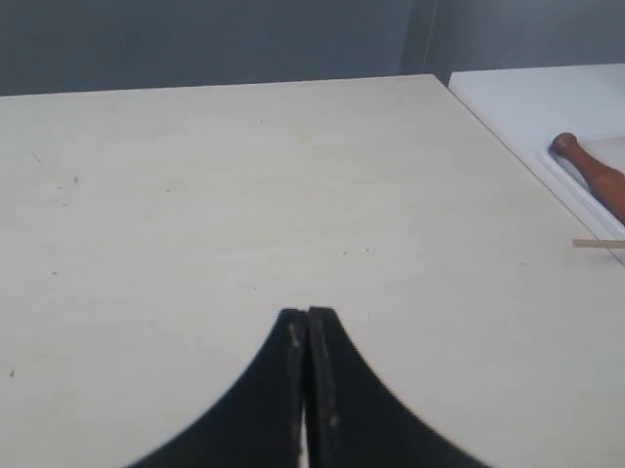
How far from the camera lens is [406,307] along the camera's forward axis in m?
0.356

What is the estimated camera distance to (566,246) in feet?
1.373

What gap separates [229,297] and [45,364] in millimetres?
122

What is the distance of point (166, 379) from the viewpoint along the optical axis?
11.90 inches

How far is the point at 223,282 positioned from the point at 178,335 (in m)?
0.054

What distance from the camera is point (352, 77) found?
965 mm

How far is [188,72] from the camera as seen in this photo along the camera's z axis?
2.771ft

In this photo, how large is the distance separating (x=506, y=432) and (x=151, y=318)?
0.239 metres

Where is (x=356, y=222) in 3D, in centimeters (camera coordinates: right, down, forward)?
(4.1, 0.8, 42.6)

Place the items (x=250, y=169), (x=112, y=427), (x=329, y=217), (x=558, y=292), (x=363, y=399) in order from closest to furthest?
(x=363, y=399) → (x=112, y=427) → (x=558, y=292) → (x=329, y=217) → (x=250, y=169)

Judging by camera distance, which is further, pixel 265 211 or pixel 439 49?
pixel 439 49

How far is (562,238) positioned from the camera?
0.426 meters

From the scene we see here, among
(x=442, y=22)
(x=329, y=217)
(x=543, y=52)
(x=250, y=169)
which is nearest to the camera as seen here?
(x=329, y=217)

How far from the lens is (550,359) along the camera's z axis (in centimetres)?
33.0

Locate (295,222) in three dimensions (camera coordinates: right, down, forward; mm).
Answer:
(-14, 8, 421)

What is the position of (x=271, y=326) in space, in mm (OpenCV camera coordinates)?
(-28, 79, 338)

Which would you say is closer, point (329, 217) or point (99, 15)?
point (329, 217)

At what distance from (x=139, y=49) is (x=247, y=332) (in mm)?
627

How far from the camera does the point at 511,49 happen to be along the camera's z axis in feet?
3.342

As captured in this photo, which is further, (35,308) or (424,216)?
(424,216)

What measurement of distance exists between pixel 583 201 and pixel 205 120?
39.3 centimetres

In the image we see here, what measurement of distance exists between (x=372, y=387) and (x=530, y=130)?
0.536 meters

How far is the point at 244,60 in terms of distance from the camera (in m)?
0.868
